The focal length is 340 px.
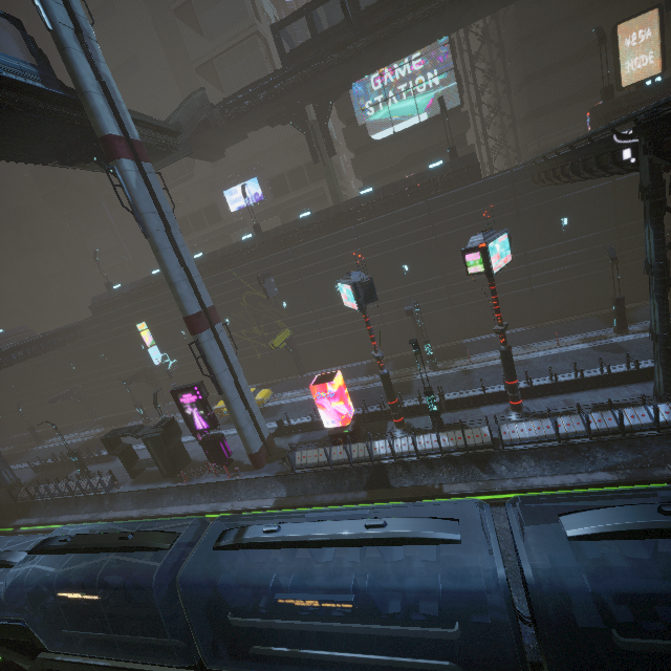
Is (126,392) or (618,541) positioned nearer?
(618,541)

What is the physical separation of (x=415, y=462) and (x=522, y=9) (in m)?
38.3

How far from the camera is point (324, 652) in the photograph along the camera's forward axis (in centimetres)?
796

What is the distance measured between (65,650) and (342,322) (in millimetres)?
25049

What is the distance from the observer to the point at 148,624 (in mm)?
10414

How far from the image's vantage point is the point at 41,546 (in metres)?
11.3

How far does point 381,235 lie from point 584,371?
55.5 feet

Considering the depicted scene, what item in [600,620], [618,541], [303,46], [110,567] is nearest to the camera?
[600,620]

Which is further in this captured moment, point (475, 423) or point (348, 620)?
point (475, 423)

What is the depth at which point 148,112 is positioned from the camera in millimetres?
43625

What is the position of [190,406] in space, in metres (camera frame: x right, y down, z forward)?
(-9.18, 4.47, 21.20)

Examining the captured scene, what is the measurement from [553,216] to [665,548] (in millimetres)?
21353

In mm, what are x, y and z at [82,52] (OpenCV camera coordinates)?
(-11480, -12810, 15211)

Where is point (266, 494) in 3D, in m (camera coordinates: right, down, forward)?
(-3.98, 9.21, 19.45)

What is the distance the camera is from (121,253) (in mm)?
51281

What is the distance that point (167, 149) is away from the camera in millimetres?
21891

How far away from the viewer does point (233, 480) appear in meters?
20.6

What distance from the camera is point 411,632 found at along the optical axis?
7.00m

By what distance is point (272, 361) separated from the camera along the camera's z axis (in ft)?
113

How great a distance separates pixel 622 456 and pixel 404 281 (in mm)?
18536

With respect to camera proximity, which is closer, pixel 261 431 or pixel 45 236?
pixel 261 431

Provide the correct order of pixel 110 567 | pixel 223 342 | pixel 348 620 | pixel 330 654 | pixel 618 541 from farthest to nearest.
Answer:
pixel 223 342, pixel 110 567, pixel 348 620, pixel 330 654, pixel 618 541

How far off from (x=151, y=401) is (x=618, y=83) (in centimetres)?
5119
